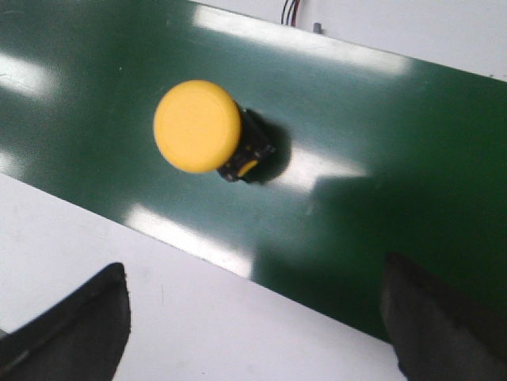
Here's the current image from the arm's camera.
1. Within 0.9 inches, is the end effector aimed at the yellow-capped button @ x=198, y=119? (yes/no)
No.
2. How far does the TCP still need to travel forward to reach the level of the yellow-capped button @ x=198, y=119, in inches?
Still 2.5 inches.
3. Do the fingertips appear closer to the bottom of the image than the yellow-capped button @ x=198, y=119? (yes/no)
Yes.
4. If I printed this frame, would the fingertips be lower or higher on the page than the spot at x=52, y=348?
In the frame, the fingertips appear higher than the spot at x=52, y=348.
